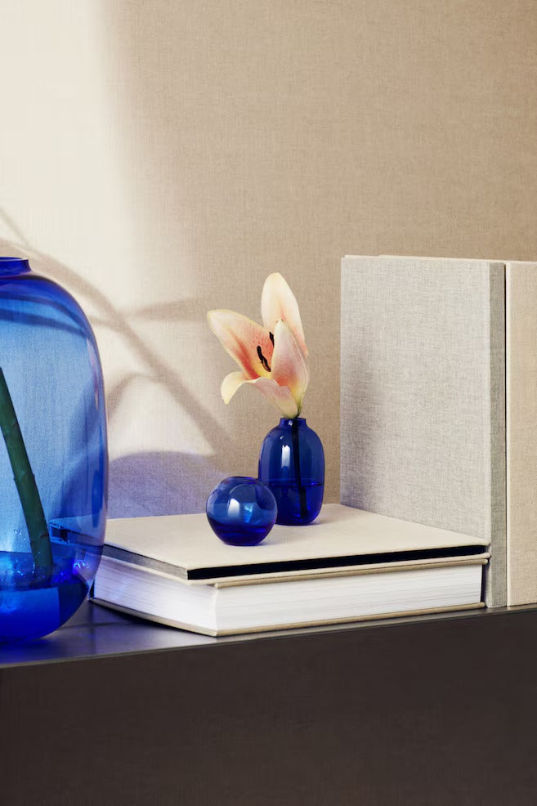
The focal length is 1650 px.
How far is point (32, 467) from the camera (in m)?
1.163
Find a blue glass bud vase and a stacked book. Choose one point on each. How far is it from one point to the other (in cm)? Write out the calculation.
Blue glass bud vase: at (293, 471), depth ≈ 135.1 cm
Stacked book: at (286, 572), depth ≈ 120.8 cm
Offset across the image ≈ 6.9 cm
Depth offset = 135.1 - 120.8 = 14.3 cm
Distance = √(offset across the image² + depth offset²) = √(6.9² + 14.3²) = 15.9 cm
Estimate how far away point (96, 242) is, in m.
1.461
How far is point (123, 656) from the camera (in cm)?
114.7
